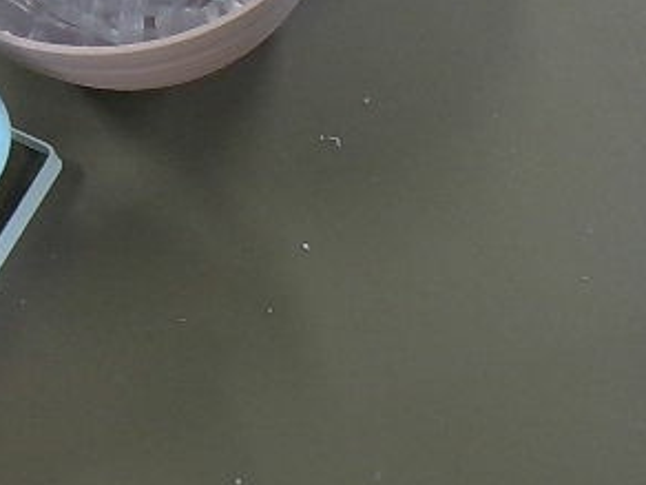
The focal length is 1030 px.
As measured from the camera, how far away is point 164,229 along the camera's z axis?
1.596ft

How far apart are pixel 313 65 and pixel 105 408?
19.1 centimetres

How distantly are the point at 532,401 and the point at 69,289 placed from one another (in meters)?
0.215

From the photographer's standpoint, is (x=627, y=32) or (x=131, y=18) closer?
(x=131, y=18)

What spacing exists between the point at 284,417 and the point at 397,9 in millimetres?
212

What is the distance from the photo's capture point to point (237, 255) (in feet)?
1.577

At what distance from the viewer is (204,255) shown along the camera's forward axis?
481 mm

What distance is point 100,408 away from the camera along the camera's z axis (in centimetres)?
45.9

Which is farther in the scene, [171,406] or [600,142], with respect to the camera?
[600,142]

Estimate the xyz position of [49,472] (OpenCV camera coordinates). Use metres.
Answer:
(-0.117, 0.099, 0.451)

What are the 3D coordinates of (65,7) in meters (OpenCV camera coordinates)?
(-0.113, -0.103, 0.475)

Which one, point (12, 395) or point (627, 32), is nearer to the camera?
point (12, 395)

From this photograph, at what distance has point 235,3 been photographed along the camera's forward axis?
474 millimetres

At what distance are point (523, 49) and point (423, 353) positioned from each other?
6.43 inches

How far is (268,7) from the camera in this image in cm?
44.4

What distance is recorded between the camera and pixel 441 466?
1.457ft

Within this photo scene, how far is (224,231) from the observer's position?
48.5 centimetres

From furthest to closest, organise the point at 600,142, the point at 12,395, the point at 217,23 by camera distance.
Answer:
the point at 600,142 > the point at 12,395 > the point at 217,23

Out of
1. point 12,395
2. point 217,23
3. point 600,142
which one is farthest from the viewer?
point 600,142

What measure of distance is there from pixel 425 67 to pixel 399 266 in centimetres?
10.4

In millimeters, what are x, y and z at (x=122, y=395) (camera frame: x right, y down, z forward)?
(-88, 68, 461)

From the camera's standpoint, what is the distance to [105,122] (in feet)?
1.659
